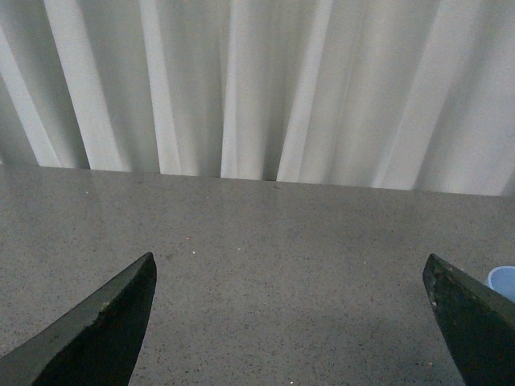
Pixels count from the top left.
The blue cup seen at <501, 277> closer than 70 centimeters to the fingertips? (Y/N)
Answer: Y
